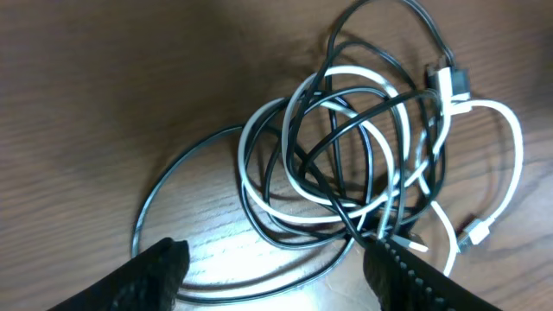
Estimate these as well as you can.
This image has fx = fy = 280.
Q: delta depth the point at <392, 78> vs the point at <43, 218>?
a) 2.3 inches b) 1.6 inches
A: b
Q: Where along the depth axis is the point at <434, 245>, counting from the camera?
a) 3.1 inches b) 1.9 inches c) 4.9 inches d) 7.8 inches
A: d
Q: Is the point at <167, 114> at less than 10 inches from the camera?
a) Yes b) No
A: a
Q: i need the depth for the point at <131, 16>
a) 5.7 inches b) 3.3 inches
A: a
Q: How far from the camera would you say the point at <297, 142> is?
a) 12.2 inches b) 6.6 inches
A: b
